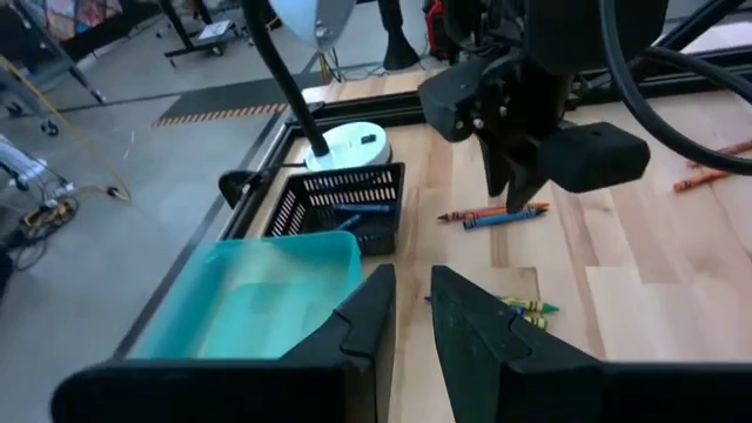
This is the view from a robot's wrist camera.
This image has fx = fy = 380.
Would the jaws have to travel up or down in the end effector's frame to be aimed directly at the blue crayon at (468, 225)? down
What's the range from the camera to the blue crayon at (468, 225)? 42.6 centimeters
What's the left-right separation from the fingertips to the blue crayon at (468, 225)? 8.8 centimeters to the right
